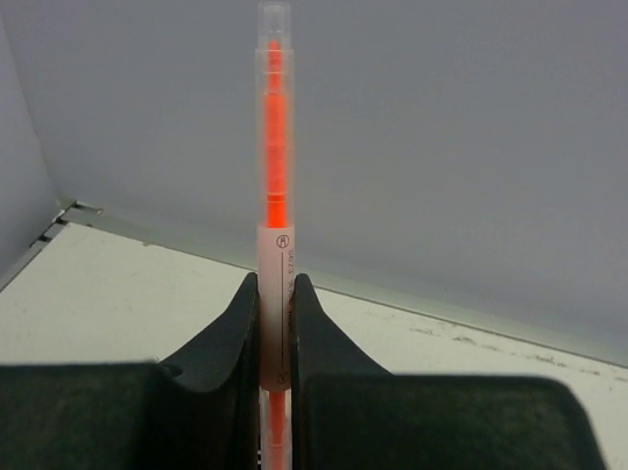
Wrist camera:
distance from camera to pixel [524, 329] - 45.9 cm
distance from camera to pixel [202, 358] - 8.3 cm
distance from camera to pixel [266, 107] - 10.5 cm
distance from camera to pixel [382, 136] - 38.3 cm
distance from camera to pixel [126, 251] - 46.3 cm
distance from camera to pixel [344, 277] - 49.1 cm
